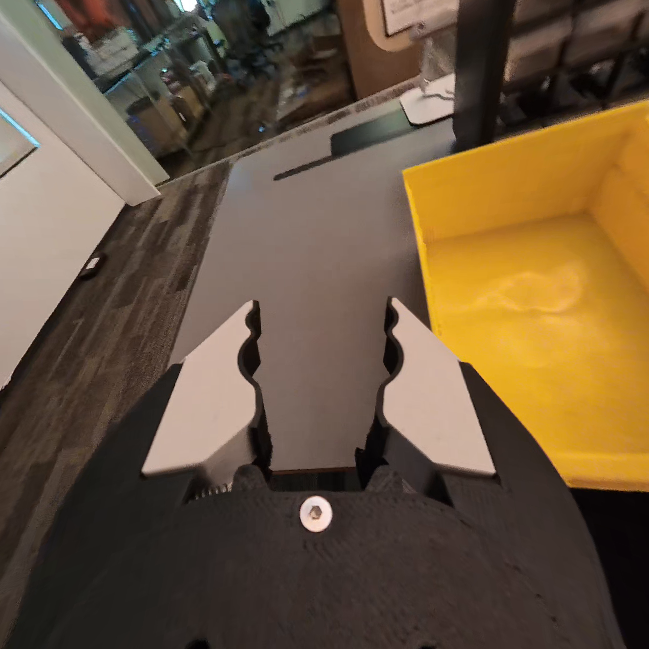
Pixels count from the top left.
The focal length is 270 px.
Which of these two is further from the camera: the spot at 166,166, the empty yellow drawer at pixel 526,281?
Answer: The more distant is the spot at 166,166.
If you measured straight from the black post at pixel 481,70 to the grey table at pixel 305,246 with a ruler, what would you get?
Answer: 29.7 cm or so.
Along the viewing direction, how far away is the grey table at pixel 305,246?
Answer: That's 45.1 cm.
